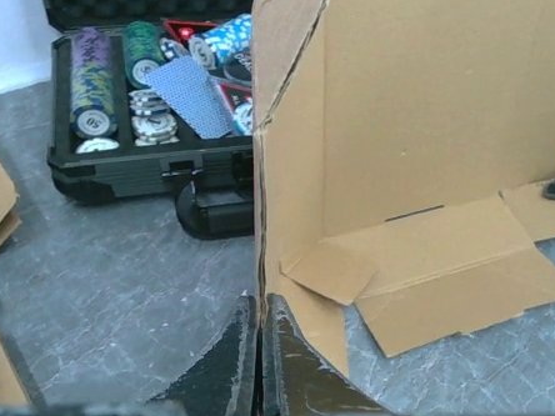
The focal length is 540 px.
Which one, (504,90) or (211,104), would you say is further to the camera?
(211,104)

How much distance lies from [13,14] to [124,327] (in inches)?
14.10

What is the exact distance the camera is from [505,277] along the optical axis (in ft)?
1.474

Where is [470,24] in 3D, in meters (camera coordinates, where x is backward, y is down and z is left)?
(-0.394, -0.130, -0.137)

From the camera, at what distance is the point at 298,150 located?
15.40 inches

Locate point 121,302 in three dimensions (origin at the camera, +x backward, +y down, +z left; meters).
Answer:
(-0.414, 0.074, 0.121)

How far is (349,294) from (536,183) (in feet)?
0.773

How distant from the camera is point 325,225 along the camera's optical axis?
1.495 feet

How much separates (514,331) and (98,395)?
322mm

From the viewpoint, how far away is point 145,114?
0.490 meters

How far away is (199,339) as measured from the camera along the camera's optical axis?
0.400 m

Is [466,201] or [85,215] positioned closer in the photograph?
[85,215]

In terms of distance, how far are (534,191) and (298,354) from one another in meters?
0.482

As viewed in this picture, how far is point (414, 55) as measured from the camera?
393 mm

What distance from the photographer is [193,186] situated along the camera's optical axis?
450 mm

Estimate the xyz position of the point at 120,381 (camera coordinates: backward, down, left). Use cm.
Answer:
(-37.2, 12.3, 11.1)

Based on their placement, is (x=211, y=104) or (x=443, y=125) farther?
(x=211, y=104)

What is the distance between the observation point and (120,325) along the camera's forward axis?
402mm

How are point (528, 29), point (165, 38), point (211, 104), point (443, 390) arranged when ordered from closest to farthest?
point (443, 390), point (528, 29), point (211, 104), point (165, 38)

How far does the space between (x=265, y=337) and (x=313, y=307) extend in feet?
1.035

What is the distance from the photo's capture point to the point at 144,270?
0.437 m

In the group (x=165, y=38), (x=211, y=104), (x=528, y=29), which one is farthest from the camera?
(x=165, y=38)

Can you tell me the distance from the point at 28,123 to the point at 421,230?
1.310 feet
